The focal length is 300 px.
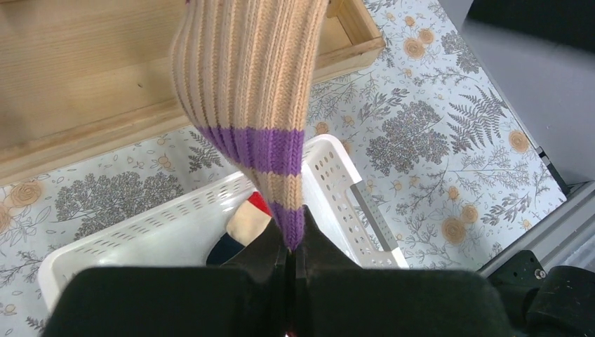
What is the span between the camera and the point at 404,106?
0.471 m

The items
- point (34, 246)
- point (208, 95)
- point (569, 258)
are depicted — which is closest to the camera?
point (208, 95)

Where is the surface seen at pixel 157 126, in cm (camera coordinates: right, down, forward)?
(-16.5, -5.3, 34.9)

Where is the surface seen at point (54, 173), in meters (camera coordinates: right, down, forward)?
(-0.275, 0.001, 0.334)

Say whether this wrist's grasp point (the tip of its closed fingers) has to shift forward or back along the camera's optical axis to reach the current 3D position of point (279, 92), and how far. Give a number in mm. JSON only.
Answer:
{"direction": "back", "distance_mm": 68}

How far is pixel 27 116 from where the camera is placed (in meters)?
0.337

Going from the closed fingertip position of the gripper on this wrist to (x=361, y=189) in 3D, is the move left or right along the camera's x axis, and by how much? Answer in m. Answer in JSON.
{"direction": "right", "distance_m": 0.069}

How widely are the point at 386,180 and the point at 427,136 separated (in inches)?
4.18

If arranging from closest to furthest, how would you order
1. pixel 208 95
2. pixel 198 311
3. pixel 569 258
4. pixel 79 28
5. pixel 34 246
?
pixel 198 311 → pixel 208 95 → pixel 34 246 → pixel 79 28 → pixel 569 258

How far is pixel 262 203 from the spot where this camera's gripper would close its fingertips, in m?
0.215

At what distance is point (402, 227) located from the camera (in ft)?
1.369

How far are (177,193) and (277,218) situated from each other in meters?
0.297

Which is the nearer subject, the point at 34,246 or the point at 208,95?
the point at 208,95

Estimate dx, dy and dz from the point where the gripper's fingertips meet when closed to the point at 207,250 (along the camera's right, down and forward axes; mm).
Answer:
(-104, 72, 197)

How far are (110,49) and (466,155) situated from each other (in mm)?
531

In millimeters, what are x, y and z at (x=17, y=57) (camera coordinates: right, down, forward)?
(-329, -133, 350)

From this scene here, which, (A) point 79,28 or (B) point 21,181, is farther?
(A) point 79,28

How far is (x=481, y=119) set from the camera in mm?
503

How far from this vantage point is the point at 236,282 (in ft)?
0.108

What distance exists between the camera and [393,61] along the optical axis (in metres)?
0.489

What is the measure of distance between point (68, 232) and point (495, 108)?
64.5 cm

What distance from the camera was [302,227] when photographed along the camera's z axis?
96 millimetres

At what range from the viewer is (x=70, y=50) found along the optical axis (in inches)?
14.44

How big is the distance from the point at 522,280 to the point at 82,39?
0.675 metres

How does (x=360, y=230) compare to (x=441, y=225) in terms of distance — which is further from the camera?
(x=441, y=225)

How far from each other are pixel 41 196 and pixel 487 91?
66.5cm

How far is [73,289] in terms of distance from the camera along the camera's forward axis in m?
0.032
